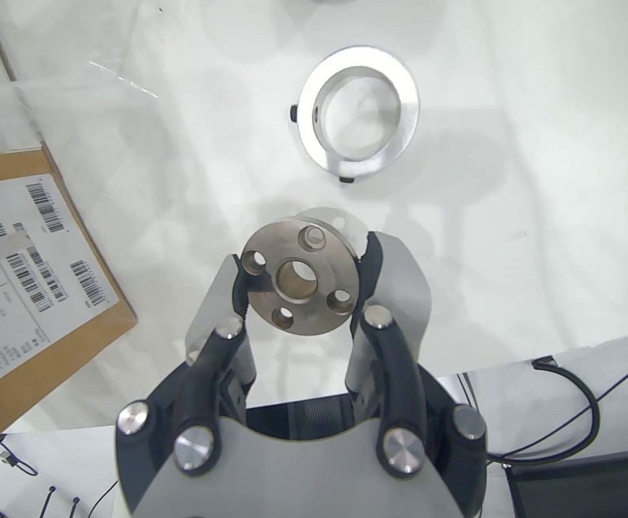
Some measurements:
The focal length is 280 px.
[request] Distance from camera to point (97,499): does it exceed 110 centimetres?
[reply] Yes.
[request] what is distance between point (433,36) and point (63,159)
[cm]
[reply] 22.8
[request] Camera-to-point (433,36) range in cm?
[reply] 10.3
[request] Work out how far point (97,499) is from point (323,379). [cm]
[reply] 310.5
